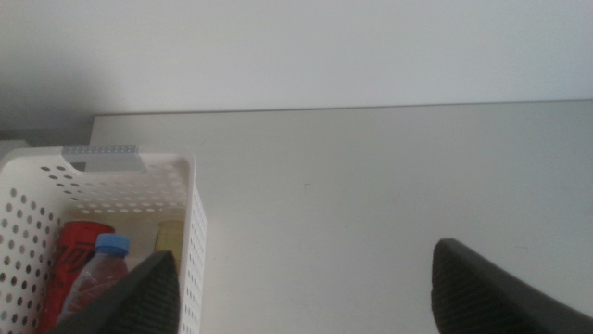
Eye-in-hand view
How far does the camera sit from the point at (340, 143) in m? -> about 0.568 m
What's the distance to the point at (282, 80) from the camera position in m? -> about 0.539 m
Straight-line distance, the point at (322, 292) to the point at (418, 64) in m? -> about 0.297 m
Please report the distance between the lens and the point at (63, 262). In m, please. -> about 0.442 m
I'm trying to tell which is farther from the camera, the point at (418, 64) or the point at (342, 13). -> the point at (418, 64)
